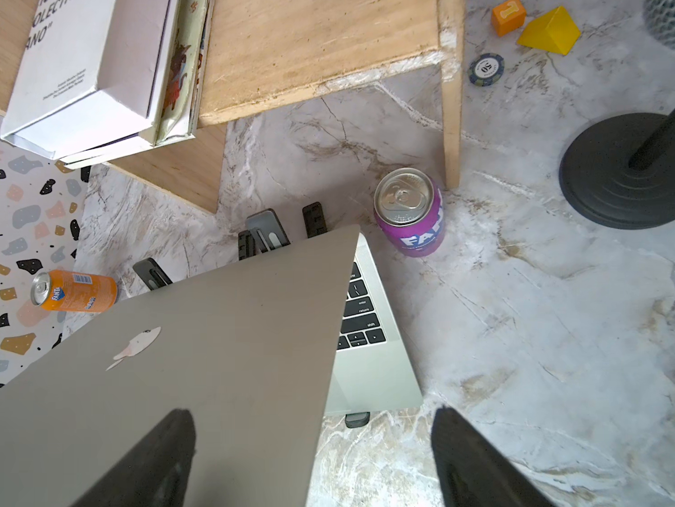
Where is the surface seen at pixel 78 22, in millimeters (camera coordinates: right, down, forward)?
(-211, -175, 228)

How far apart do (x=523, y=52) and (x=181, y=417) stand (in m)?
0.499

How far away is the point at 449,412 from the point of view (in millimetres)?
92

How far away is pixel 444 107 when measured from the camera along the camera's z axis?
248 millimetres

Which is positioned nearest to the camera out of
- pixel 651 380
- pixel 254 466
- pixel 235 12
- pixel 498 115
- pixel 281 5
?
pixel 254 466

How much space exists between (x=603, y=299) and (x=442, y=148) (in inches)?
8.87

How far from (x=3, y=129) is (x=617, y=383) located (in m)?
0.603

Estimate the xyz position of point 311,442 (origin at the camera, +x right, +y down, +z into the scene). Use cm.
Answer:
(-0.8, 5.4, 9.3)

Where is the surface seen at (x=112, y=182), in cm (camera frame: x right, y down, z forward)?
(-50.9, -15.0, 64.5)

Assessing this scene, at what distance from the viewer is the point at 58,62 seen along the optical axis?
229 mm

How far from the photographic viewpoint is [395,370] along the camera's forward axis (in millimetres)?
325

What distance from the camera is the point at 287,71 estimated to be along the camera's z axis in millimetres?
233

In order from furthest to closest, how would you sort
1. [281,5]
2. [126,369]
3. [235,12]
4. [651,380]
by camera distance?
[651,380] > [235,12] > [281,5] > [126,369]

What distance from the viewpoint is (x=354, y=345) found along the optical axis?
1.043ft

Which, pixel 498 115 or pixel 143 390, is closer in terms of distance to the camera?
pixel 143 390

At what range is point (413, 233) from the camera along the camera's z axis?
0.954 feet

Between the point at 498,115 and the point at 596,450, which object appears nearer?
the point at 596,450

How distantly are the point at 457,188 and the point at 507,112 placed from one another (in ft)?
0.342

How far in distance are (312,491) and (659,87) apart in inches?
22.41

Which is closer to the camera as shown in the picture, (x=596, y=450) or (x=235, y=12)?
(x=235, y=12)

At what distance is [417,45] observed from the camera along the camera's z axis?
20.0cm

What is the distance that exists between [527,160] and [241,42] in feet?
1.085

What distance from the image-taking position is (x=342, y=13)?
226mm
